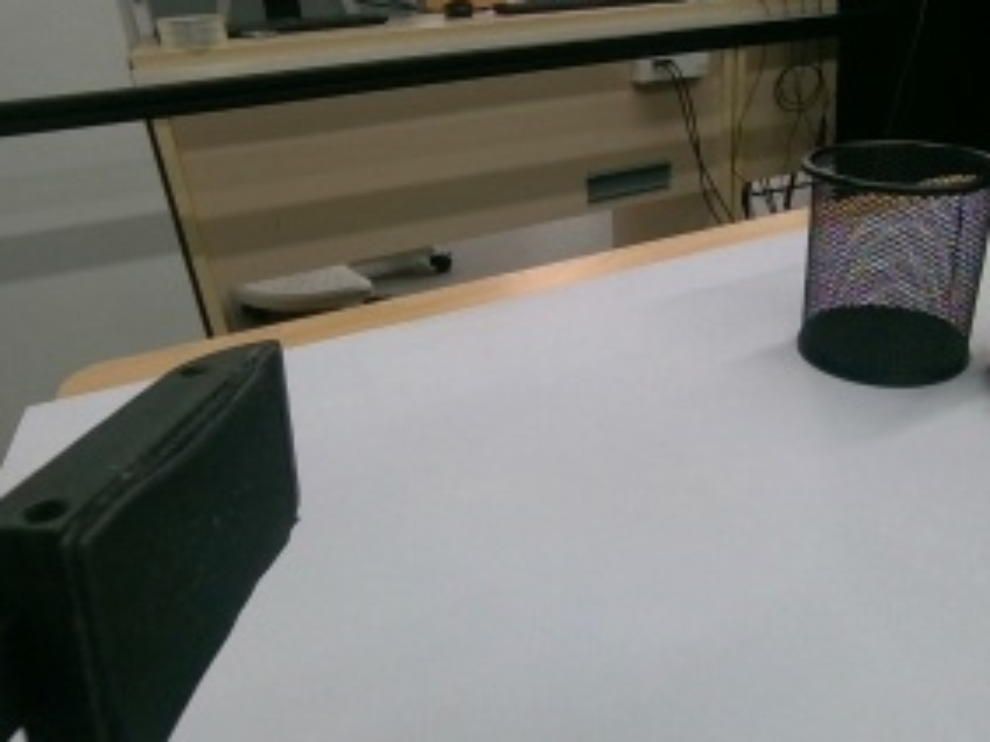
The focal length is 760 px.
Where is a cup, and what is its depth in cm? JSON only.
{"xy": [904, 190], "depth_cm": 31.9}
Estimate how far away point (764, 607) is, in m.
0.24
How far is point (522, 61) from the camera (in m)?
1.17
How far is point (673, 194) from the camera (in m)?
1.76
